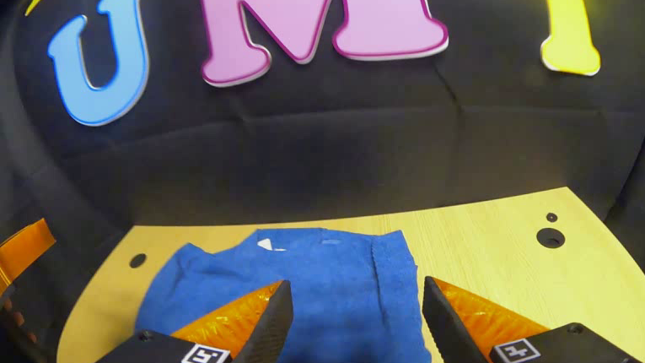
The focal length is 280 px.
depth of the folded garment at <325, 308> - 34.7 cm
depth of the surface at <419, 120> - 38.5 cm
depth of the surface at <211, 248> - 53.4 cm
depth of the surface at <460, 139> - 40.1 cm
depth of the surface at <434, 318> - 11.5 cm
depth of the surface at <226, 135> - 43.1 cm
